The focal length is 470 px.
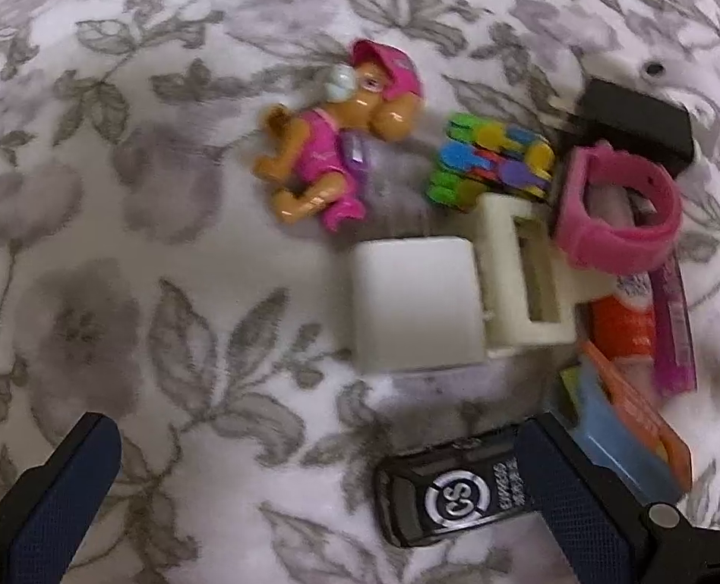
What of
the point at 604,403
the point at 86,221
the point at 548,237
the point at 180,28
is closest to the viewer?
the point at 604,403

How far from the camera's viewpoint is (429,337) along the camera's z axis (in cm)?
14.2

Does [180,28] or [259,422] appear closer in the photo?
[259,422]

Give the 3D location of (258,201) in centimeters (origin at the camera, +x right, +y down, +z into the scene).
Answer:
(-4.0, -3.6, 17.8)

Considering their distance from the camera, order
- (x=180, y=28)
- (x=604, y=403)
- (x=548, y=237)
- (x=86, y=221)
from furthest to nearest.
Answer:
1. (x=180, y=28)
2. (x=86, y=221)
3. (x=548, y=237)
4. (x=604, y=403)

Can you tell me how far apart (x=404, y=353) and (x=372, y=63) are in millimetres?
108

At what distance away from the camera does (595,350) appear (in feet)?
0.495

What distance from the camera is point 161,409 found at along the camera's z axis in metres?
0.156

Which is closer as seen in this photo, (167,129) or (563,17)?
(167,129)

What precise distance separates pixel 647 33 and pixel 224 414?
1.045ft

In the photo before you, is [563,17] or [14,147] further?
[563,17]

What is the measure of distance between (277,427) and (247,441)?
0.012 metres

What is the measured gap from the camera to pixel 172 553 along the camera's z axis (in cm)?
14.1

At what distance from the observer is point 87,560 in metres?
0.137

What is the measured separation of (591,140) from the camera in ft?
0.543

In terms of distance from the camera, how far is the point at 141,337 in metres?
0.162

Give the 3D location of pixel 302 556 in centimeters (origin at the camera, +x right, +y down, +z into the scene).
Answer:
(-1.8, 9.3, 14.4)

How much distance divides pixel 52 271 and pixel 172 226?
0.192 feet

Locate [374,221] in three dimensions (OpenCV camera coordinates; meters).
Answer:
(0.006, -0.027, 0.178)

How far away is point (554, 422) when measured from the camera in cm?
10.1

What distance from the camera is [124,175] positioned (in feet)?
0.588

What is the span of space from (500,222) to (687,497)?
0.489ft

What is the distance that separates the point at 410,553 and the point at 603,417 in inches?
3.14
